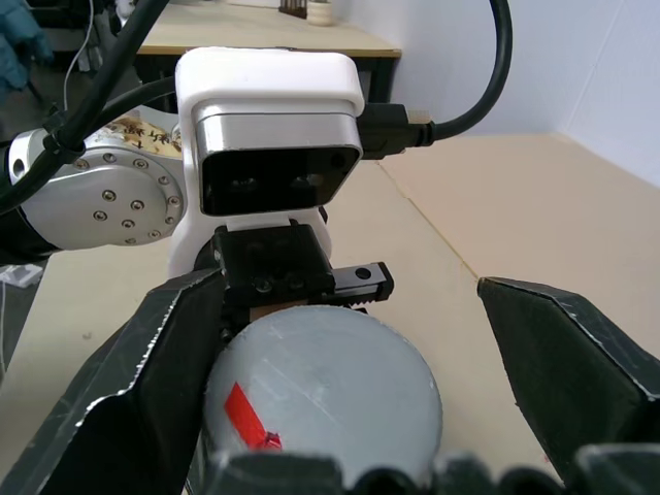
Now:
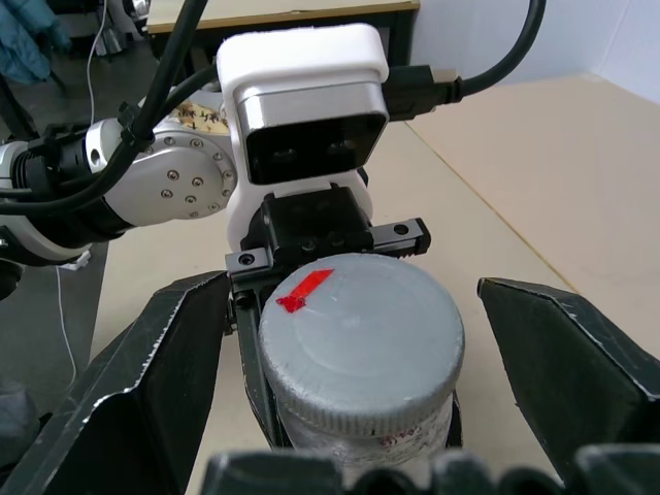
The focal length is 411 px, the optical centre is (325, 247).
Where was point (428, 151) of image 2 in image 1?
[398, 194]
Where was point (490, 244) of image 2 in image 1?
[453, 296]
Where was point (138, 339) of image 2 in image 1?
on the gripper
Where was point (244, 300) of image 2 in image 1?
hidden
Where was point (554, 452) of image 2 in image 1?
on the gripper
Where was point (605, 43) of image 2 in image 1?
[571, 107]
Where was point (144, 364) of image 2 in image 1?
on the gripper
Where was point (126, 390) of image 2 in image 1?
on the gripper
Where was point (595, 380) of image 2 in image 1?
on the gripper
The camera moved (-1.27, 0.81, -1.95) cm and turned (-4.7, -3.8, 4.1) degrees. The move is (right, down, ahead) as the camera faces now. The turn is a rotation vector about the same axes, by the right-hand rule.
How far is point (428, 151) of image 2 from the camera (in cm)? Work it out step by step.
Match in image 1: (398, 194)
Lens distortion: small
Corrected for the turn = (398, 194) rotated by (4.7, 3.8, -4.1) degrees = (422, 152)
Disparity in x = 422 - 428 = -6 px, too small to triangulate
Depth ≈ 54.8 cm
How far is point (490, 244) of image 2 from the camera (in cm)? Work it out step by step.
Match in image 1: (453, 296)
Lens distortion: small
Corrected for the turn = (453, 296) rotated by (4.7, 3.8, -4.1) degrees = (485, 252)
Disparity in y = 252 - 244 = 8 px, too small to triangulate
Depth ≈ 40.3 cm
